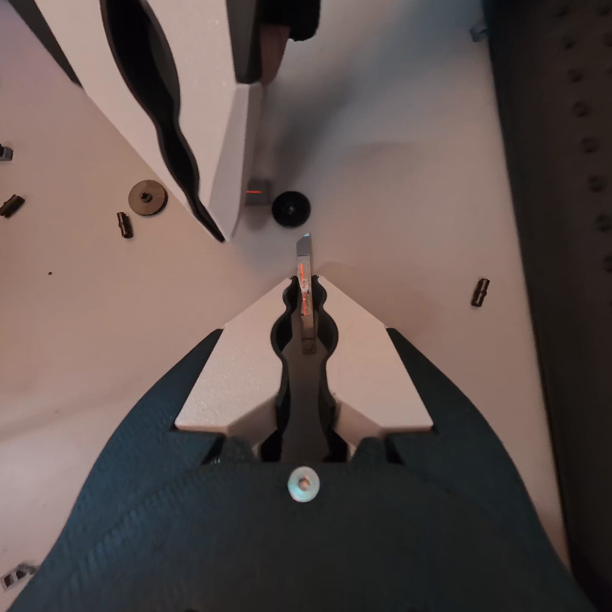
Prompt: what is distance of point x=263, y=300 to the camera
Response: 11.1 centimeters.

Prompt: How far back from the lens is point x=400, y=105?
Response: Depth: 16.7 centimeters.

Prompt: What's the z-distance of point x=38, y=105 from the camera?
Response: Close to 17.8 centimeters.

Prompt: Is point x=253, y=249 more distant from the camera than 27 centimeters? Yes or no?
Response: No.

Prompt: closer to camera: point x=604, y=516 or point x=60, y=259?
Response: That would be point x=604, y=516.

